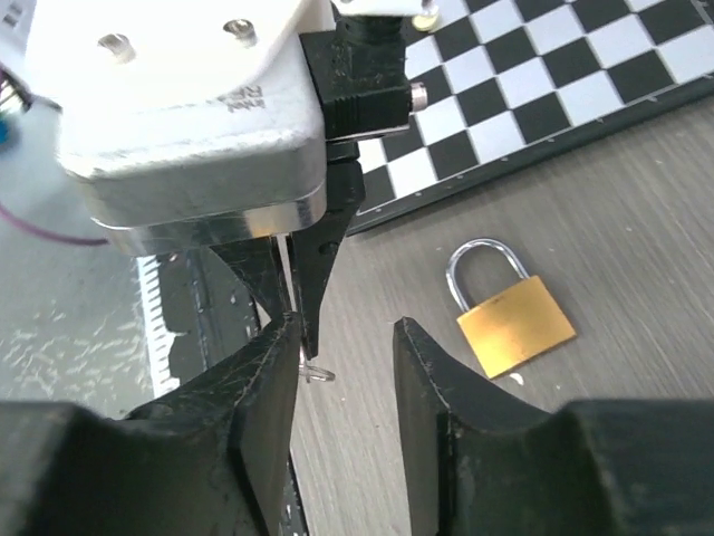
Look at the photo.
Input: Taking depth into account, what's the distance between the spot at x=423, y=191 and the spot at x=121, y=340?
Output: 35 cm
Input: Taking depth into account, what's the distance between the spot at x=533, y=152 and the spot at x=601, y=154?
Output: 5 cm
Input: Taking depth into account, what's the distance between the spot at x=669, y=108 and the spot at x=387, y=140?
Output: 21 cm
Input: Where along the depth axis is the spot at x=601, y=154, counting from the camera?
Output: 36 cm
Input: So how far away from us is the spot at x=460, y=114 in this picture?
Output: 40 cm
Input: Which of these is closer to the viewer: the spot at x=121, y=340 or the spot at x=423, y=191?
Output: the spot at x=423, y=191
